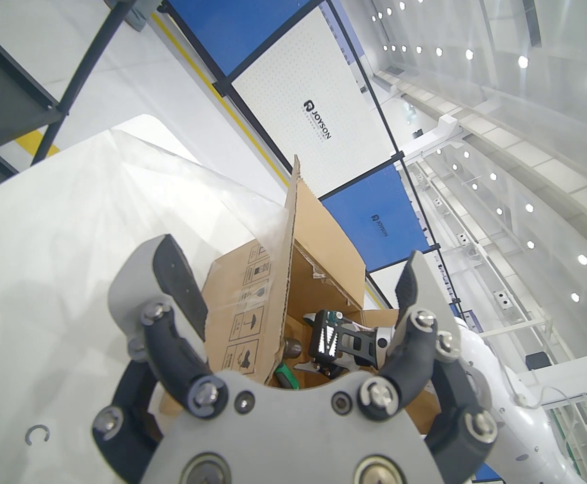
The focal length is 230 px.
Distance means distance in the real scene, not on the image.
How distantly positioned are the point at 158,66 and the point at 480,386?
7.086 ft

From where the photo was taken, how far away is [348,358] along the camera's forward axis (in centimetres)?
36.9

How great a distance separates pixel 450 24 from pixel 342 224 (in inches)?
191.44

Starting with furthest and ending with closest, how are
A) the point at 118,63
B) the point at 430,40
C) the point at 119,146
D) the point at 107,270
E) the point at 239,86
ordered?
the point at 430,40, the point at 239,86, the point at 118,63, the point at 119,146, the point at 107,270

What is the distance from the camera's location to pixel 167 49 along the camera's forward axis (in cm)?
162.9

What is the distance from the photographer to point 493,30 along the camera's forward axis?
348.7 centimetres

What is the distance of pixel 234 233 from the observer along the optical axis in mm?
503

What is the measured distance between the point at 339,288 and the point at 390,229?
2672 mm

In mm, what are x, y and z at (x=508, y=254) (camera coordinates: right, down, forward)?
(5190, 308, 5309)

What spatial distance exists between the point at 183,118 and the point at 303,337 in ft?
5.311

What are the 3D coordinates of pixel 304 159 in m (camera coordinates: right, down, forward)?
(0.122, -0.864, 2.415)

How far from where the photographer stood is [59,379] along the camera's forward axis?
0.669 feet

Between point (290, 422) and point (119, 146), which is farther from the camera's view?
point (119, 146)

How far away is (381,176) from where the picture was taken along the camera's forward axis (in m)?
2.460

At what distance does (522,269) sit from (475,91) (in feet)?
13.770

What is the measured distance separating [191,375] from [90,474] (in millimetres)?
271

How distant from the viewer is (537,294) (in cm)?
473.2

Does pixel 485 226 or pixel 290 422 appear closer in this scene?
pixel 290 422

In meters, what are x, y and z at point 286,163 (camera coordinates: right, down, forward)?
(-0.076, -0.835, 2.434)

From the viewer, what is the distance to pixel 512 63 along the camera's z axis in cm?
361.3

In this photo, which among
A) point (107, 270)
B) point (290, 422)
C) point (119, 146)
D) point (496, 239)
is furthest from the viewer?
point (496, 239)

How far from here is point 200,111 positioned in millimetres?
1704

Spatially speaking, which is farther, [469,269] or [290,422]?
[469,269]
